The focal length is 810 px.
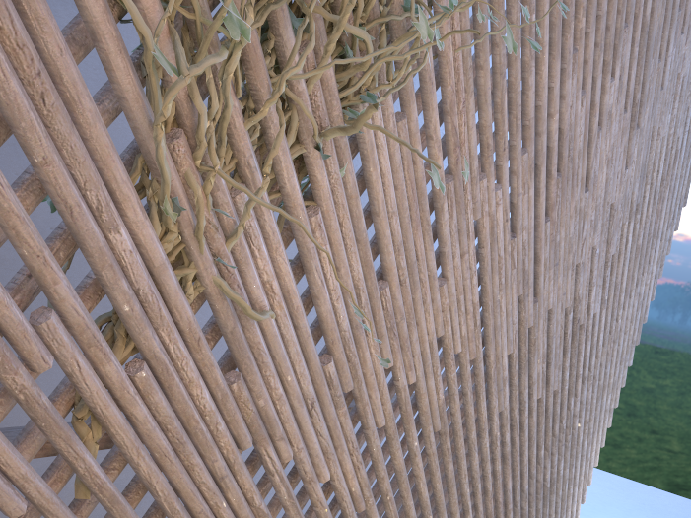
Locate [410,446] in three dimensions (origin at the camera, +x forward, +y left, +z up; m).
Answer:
(2.20, -0.17, -0.46)

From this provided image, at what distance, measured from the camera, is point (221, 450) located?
1456mm

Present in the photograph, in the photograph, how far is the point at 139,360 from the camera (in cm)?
126

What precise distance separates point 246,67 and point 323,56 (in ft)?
0.51

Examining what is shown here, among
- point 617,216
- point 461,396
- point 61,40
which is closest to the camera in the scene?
point 61,40

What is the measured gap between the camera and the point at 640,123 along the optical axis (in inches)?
132

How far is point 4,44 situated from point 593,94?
6.93 ft

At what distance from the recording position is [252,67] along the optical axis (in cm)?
139

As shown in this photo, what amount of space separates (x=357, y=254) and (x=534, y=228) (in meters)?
1.10

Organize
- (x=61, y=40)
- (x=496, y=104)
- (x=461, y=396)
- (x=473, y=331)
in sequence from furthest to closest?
(x=461, y=396), (x=473, y=331), (x=496, y=104), (x=61, y=40)

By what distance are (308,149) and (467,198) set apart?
697 millimetres

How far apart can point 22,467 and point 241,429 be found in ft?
1.58

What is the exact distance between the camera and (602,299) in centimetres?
362

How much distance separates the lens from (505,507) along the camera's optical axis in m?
3.19

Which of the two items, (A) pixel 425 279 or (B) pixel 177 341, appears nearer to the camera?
(B) pixel 177 341

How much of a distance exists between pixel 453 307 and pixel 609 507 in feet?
25.9

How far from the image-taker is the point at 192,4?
4.08 feet

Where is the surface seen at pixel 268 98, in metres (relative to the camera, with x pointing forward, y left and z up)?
(1.37, 0.11, 0.21)

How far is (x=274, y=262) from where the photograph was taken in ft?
4.97

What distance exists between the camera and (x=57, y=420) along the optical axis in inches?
43.7

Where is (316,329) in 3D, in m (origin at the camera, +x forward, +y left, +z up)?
(1.78, 0.06, -0.13)

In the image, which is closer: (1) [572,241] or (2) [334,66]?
(2) [334,66]

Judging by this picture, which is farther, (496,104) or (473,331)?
(473,331)
